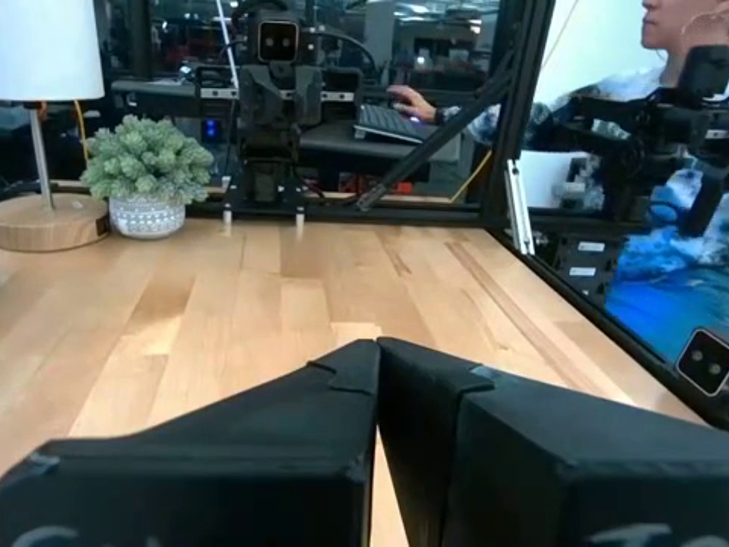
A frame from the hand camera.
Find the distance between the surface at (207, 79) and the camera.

about 21.9 inches

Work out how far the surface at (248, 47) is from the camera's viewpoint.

about 21.9 inches

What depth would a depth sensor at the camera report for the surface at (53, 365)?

about 15.1 inches

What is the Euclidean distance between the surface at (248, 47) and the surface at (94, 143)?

about 8.7 inches

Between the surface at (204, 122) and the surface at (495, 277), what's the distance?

about 16.5 inches

